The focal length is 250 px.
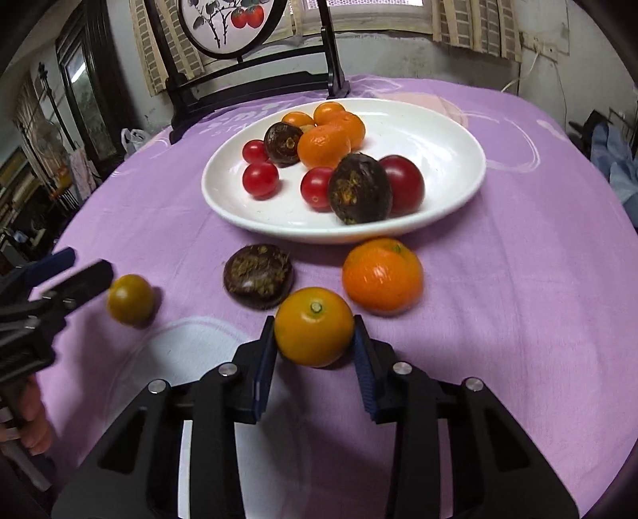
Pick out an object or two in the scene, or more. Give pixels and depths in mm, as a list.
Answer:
- dark brown fruit (258, 276): 134 mm
- purple tablecloth (518, 303): 110 mm

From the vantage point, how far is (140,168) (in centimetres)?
34.3

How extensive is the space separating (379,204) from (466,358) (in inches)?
3.77

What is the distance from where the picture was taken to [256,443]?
9.6 centimetres

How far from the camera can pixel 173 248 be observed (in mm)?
191

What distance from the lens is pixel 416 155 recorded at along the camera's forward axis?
0.679 feet

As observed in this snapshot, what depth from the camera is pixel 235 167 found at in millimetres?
234

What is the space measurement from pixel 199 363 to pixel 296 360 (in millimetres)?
69

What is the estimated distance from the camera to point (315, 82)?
1.121 feet

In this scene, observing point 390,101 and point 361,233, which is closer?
point 361,233

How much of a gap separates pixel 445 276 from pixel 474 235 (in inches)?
1.77

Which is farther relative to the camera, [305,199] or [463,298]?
[305,199]

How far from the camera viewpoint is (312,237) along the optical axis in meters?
0.127

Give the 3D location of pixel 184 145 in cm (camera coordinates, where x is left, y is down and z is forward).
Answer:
(22.7, -20.0, 34.8)

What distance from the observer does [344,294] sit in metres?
0.141

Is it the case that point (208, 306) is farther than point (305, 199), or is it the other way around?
point (305, 199)

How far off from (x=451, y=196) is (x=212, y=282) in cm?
18.0

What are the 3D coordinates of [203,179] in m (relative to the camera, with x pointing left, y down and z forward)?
(0.097, -0.070, 0.189)
